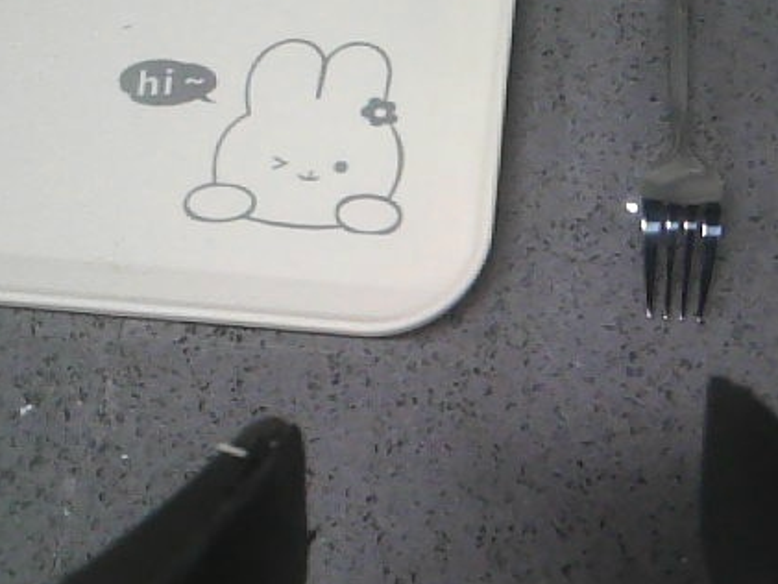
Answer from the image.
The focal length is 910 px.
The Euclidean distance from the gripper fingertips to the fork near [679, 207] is 17.6 cm.
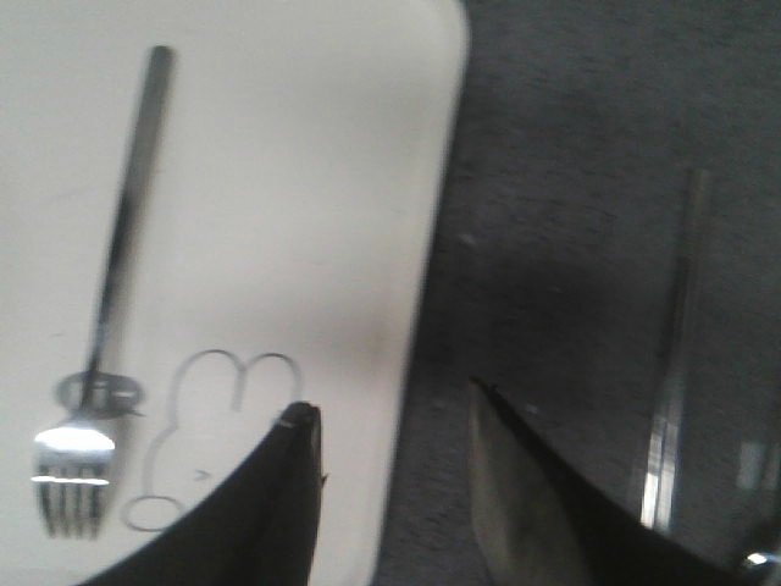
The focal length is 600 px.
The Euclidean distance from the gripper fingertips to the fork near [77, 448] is 16.3 cm.
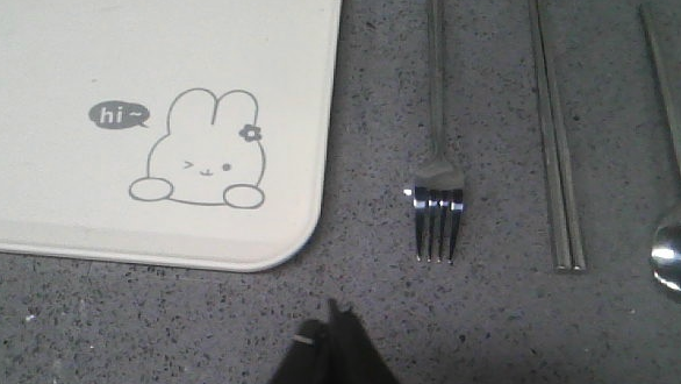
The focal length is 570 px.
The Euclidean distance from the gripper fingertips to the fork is 18.6 cm.
